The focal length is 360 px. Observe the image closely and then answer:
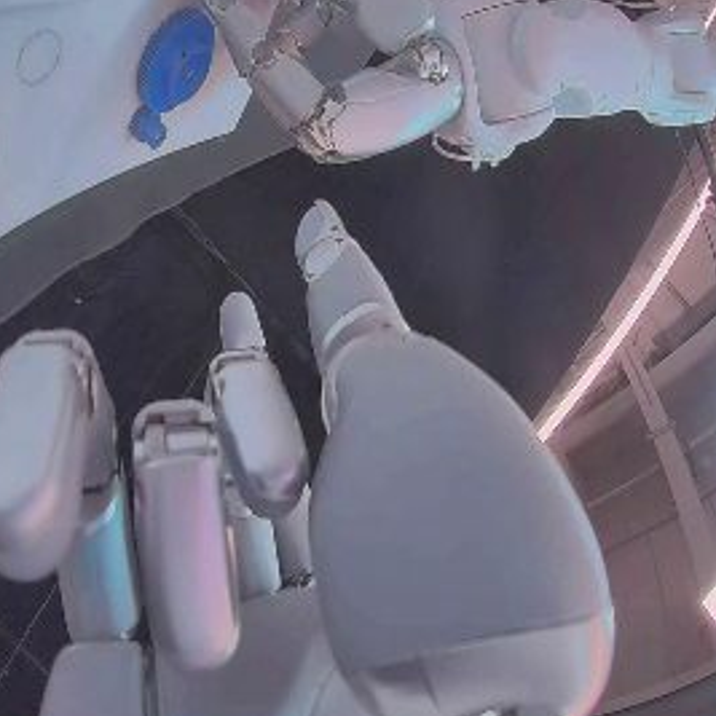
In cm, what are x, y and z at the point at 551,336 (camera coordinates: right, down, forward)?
(66.6, -6.1, 114.1)

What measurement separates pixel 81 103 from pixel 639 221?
131.4cm

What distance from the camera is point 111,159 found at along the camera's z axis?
20.2 centimetres

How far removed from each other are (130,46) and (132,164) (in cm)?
9.4

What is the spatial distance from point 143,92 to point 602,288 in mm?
1282

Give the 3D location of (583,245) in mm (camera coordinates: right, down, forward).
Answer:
(700, -281, 975)

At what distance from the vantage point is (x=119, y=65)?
153 millimetres

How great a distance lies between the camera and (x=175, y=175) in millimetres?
309

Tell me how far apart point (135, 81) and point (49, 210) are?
0.284 feet

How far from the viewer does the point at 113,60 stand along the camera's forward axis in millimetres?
147

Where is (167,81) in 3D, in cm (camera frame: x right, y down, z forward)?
(-11.7, -13.9, 17.9)

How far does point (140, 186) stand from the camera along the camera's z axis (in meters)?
0.26

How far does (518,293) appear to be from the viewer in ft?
3.51

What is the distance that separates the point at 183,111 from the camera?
9.78 inches

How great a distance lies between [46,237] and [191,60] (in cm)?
13.7

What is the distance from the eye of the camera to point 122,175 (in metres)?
0.23

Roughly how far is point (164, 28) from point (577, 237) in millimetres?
1135

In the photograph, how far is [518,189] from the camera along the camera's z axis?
913 mm
